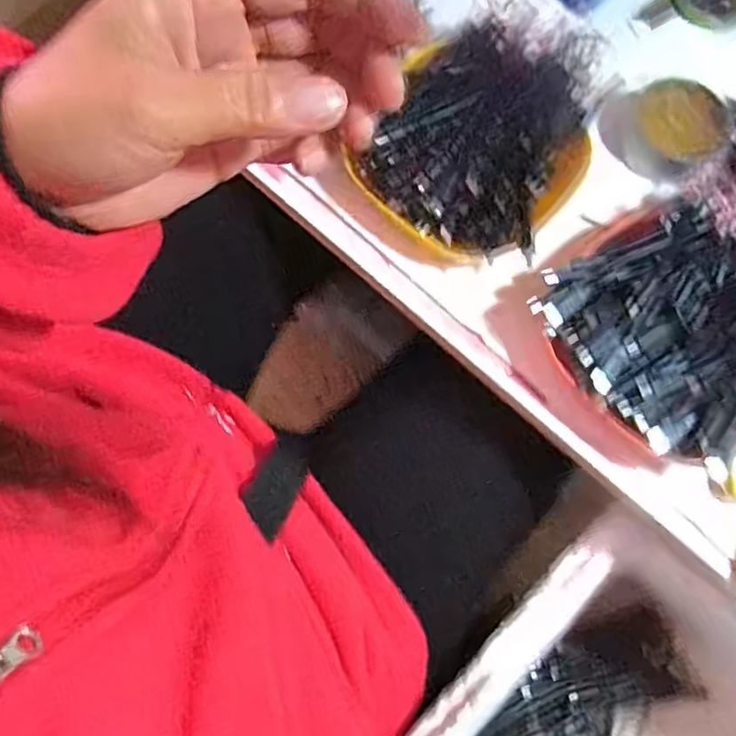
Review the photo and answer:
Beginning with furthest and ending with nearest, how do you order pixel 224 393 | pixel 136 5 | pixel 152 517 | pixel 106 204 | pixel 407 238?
pixel 224 393 → pixel 407 238 → pixel 152 517 → pixel 106 204 → pixel 136 5

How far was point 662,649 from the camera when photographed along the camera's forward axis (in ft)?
1.706

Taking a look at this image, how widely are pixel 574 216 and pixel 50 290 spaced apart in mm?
319

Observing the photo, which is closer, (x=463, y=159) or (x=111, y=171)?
(x=111, y=171)

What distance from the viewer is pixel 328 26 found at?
0.216 m

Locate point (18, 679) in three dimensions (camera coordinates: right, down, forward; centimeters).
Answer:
(-11.4, 10.1, 20.0)

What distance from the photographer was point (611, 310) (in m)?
0.347

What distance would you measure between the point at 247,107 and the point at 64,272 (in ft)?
0.319

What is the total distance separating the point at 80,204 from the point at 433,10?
0.996 ft

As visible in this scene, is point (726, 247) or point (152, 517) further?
point (726, 247)

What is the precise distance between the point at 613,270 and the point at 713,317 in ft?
0.199

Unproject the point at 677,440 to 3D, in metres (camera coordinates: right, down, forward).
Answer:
(0.167, 0.039, 0.345)

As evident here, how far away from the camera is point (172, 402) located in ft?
1.303

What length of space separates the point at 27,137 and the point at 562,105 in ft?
1.031

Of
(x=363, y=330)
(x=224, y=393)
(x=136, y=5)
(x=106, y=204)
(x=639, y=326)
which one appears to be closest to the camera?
(x=136, y=5)

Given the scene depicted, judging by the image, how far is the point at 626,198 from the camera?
423 millimetres

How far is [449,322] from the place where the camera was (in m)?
0.395

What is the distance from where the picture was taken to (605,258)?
36.6 cm

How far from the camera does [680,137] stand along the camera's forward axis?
42.1 centimetres

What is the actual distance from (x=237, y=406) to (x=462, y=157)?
0.223 meters

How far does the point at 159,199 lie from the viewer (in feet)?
0.768

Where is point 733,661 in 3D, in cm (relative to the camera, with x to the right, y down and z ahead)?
(34.4, 27.7, 60.1)

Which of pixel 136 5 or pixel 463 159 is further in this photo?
pixel 463 159
